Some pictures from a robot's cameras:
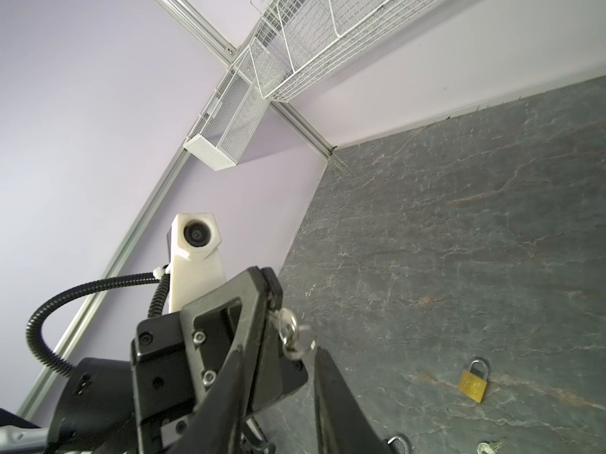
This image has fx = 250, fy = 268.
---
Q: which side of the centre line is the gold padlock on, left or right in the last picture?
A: Right.
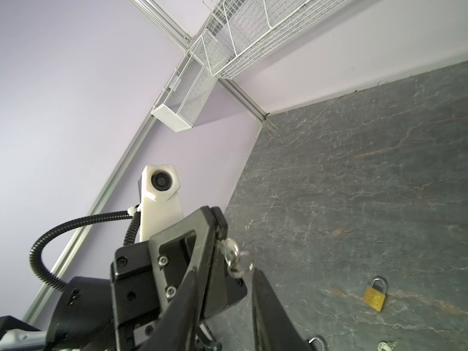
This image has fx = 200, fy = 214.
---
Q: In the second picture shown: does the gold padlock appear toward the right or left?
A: Right.
